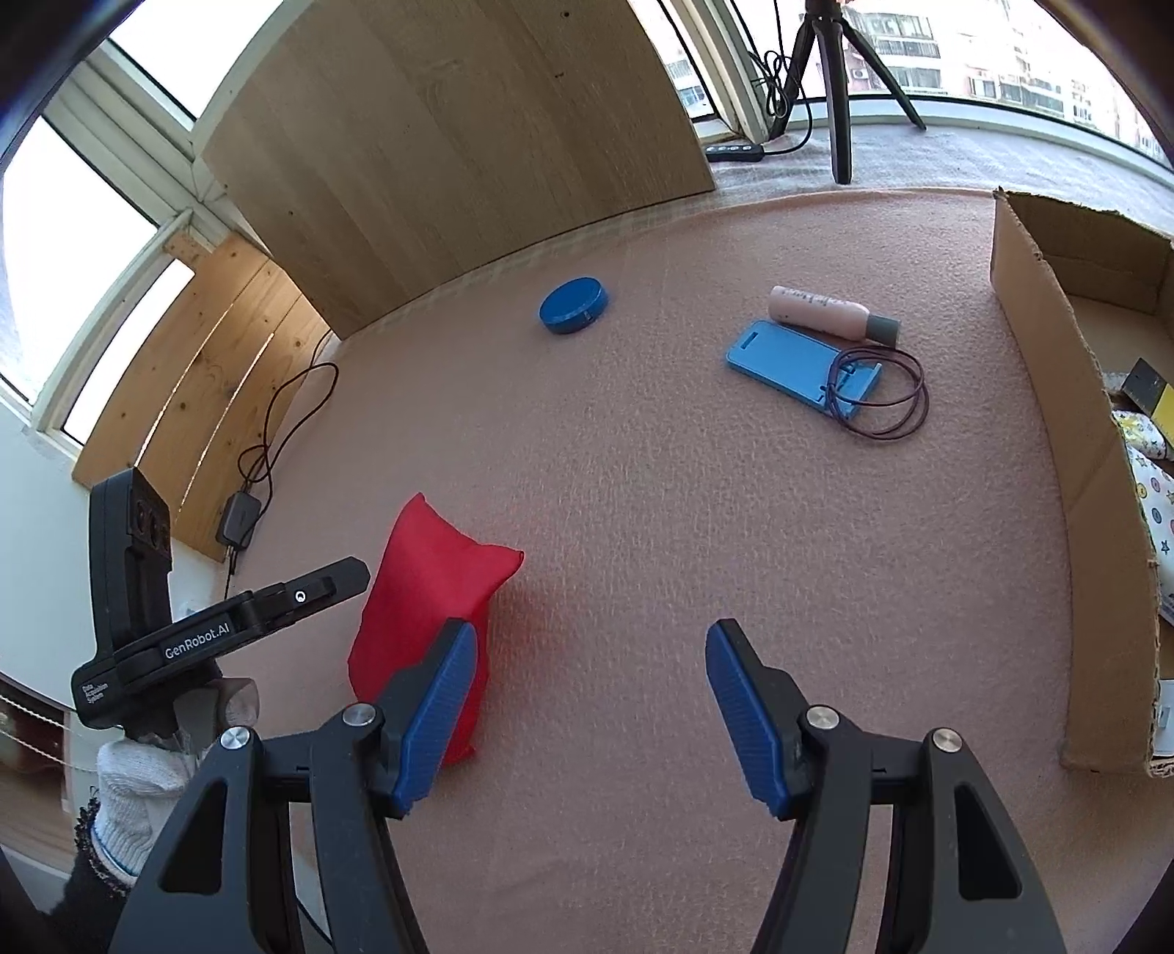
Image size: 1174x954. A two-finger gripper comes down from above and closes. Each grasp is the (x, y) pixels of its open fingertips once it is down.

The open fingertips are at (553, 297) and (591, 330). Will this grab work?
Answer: Yes

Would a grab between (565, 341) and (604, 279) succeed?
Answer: Yes

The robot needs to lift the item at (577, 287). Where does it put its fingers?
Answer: [[535, 335], [617, 283]]

